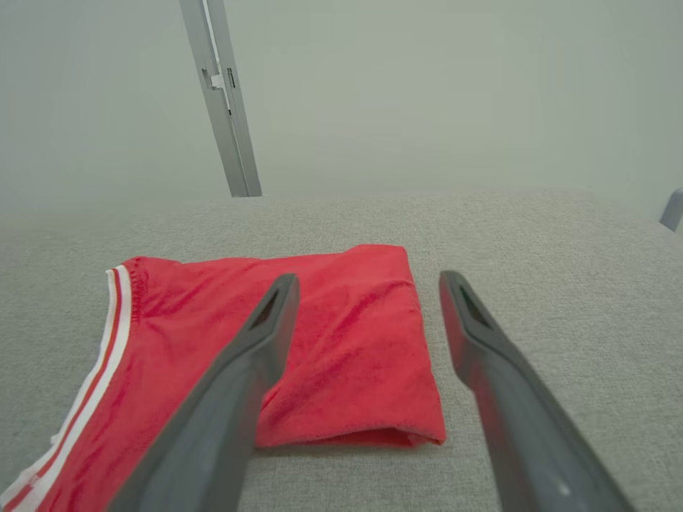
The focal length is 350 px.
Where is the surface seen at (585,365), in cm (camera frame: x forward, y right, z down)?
(21.9, 15.8, 7.1)

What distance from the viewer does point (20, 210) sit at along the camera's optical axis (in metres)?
0.870

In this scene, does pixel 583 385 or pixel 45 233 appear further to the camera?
pixel 45 233

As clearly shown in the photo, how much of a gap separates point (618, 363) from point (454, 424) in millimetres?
122

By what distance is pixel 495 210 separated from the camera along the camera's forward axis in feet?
1.323

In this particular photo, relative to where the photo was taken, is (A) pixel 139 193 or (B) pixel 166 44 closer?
(B) pixel 166 44

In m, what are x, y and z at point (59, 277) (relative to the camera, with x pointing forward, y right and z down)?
(0.333, -0.266, 0.021)

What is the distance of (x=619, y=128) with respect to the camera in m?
0.681

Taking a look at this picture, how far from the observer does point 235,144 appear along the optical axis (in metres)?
0.755

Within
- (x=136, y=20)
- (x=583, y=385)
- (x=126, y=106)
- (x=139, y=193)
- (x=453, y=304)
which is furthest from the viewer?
(x=139, y=193)

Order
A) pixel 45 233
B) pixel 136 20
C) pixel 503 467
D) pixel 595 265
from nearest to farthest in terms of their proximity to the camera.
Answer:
pixel 503 467 → pixel 595 265 → pixel 45 233 → pixel 136 20

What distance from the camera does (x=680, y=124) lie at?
2.182ft

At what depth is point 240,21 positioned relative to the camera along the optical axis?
0.631 metres

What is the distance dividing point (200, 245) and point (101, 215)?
194mm

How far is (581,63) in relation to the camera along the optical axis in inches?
24.57

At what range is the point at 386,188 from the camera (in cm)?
78.6

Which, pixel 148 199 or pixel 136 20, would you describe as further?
pixel 148 199

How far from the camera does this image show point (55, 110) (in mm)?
733

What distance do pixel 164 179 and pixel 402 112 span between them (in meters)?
0.548

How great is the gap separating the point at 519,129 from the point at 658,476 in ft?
2.225

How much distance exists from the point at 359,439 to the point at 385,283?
0.296 ft

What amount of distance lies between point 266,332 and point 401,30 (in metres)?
0.696

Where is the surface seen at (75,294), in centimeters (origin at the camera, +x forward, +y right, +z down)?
(30.8, -23.1, 3.4)
